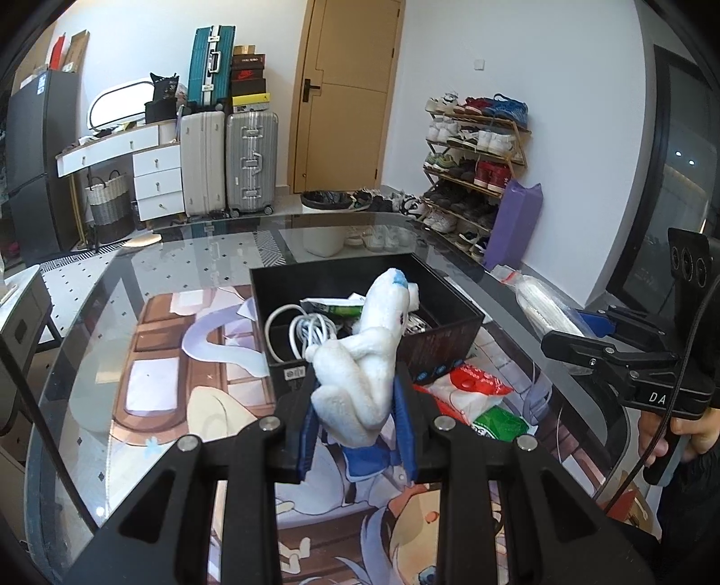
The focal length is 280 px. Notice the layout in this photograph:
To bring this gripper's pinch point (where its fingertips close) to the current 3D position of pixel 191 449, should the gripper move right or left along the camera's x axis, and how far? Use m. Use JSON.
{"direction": "left", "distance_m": 0.048}

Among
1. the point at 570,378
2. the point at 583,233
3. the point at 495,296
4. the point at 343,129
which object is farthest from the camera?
the point at 343,129

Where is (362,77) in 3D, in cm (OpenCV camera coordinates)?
(3.7, -195.5, 186.2)

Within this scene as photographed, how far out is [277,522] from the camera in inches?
5.09

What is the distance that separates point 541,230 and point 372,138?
1750 millimetres

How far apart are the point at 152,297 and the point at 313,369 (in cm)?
31.6

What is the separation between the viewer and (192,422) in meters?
0.18

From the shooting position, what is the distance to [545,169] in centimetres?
116.3

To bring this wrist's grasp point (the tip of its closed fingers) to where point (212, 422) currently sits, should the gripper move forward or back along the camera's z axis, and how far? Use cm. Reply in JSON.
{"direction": "forward", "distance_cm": 5.1}

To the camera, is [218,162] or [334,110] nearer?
[218,162]

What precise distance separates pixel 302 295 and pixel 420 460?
0.713 ft

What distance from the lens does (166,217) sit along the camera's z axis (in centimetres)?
150.1

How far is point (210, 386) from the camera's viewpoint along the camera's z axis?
0.681ft

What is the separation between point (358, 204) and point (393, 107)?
3.793 ft

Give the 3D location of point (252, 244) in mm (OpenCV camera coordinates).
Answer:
(-186, -97, 453)

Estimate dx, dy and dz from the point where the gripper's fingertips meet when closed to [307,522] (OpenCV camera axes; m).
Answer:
(-0.032, 0.109, 0.002)

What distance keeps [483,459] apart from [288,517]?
0.14m

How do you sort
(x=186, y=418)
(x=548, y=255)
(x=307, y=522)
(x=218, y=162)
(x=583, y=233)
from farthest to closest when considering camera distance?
1. (x=218, y=162)
2. (x=548, y=255)
3. (x=583, y=233)
4. (x=186, y=418)
5. (x=307, y=522)

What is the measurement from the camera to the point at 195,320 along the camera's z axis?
271mm

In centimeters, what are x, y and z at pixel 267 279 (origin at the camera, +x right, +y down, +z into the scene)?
(-8.2, -1.8, 24.1)

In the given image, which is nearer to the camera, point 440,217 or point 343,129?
point 440,217

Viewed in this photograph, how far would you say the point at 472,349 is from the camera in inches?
11.48

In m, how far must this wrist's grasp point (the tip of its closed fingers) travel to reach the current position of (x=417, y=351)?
0.08

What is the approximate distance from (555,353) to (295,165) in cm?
242.5

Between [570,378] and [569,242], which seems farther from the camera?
[569,242]

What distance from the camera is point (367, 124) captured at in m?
2.18

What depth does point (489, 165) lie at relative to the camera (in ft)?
4.23
